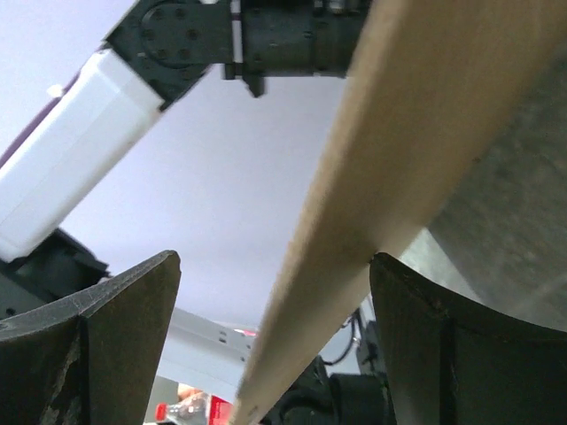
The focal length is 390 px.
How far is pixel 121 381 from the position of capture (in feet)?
0.325

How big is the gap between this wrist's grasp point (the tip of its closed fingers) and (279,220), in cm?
50.4

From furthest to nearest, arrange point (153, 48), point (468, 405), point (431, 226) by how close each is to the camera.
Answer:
1. point (431, 226)
2. point (153, 48)
3. point (468, 405)

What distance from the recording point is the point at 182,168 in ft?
1.946

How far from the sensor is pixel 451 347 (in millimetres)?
75

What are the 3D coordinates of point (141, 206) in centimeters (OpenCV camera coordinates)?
(-23.1, -0.9, 62.7)

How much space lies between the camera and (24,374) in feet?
0.208

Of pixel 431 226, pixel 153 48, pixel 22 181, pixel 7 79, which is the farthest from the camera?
pixel 7 79

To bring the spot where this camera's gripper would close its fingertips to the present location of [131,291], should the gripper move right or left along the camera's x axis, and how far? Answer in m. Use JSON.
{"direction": "left", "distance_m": 0.038}

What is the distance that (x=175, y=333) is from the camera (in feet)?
1.166

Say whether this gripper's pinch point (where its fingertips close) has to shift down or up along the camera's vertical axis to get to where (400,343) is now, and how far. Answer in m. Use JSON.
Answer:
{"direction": "down", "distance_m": 0.019}

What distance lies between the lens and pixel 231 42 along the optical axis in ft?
0.804

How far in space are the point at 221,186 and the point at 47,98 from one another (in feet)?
0.881

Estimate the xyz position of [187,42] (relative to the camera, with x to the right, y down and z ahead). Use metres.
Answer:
(-0.061, -0.108, 0.243)

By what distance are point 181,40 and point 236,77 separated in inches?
1.72

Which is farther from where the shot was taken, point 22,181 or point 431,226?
point 431,226

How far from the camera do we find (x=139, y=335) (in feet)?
0.361

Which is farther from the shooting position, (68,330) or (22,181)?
(22,181)

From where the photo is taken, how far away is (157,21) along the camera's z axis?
0.782 ft

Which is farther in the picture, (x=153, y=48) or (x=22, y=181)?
(x=22, y=181)

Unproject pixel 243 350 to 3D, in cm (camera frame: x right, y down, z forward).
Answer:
(-3.9, 13.5, 37.6)

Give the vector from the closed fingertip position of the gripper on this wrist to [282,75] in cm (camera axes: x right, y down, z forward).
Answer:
(0.2, -11.5, 12.2)

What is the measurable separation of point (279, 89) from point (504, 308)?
0.388 metres

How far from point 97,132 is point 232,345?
22.8cm

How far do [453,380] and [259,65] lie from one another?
0.234 metres

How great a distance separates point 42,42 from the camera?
0.495m
